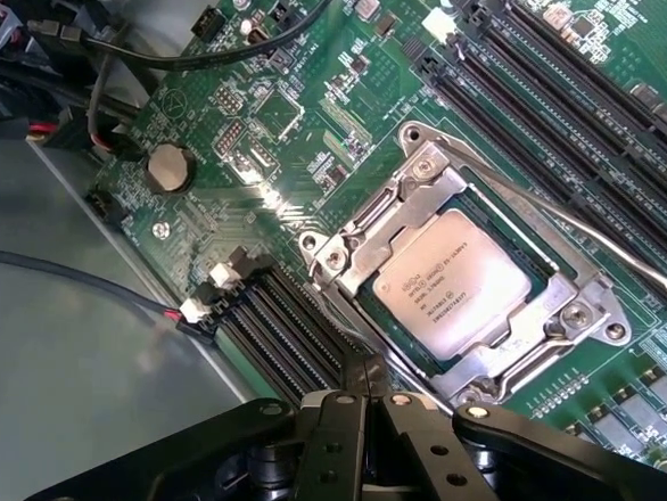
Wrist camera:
Report the depth value at the motherboard at (342, 139).
A) 70.7 centimetres
B) 16.9 centimetres
C) 144.8 centimetres
D) 34.5 centimetres
B
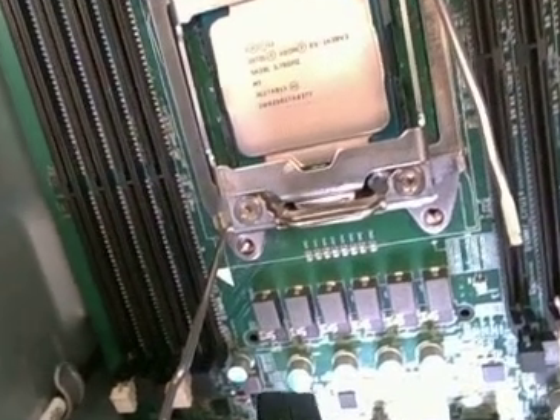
Report the depth value at the cpu at (301, 63).
A) 16.0 centimetres
B) 32.5 centimetres
A
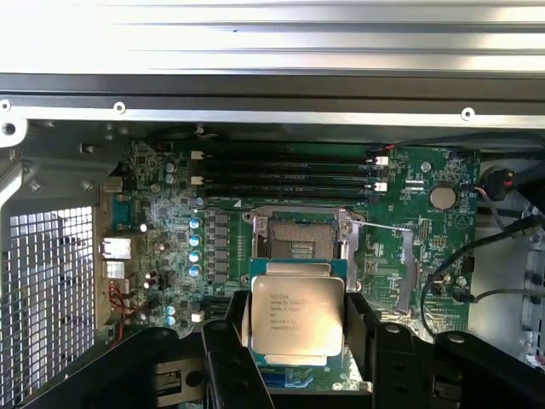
Report the depth value at the cpu at (294, 317).
A) 14.2 centimetres
B) 36.0 centimetres
C) 22.6 centimetres
A
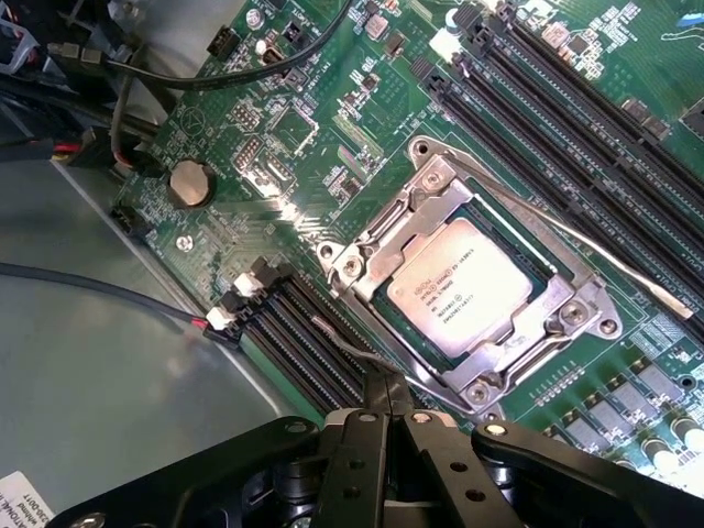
Report the depth value at the big green motherboard at (275, 133).
A) 11.6 centimetres
B) 18.1 centimetres
B
